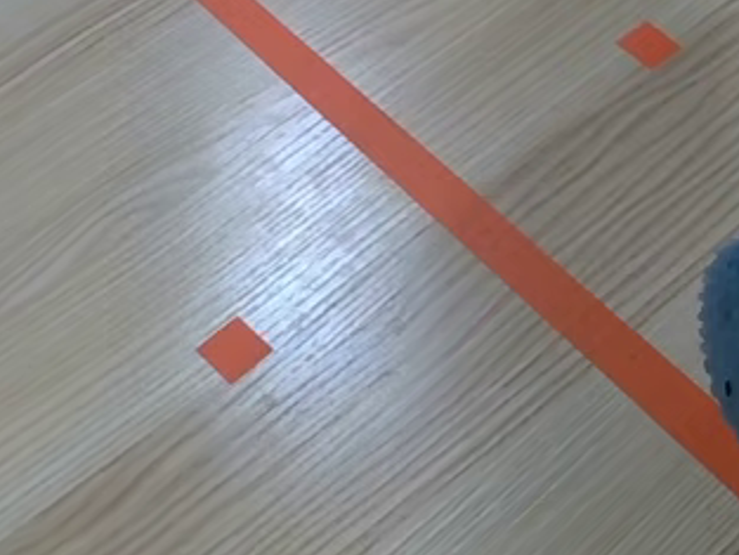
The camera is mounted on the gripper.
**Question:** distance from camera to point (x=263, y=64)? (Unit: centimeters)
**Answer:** Maybe 40.2 cm.

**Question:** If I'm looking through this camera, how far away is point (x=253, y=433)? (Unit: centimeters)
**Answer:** Close to 32.1 cm.

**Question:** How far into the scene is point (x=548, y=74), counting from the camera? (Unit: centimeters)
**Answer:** Its depth is about 39.5 cm.

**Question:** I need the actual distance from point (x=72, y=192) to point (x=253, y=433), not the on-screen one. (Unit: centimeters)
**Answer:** ~13.1 cm

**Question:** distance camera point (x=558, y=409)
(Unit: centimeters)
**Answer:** About 32.4 cm from the camera.

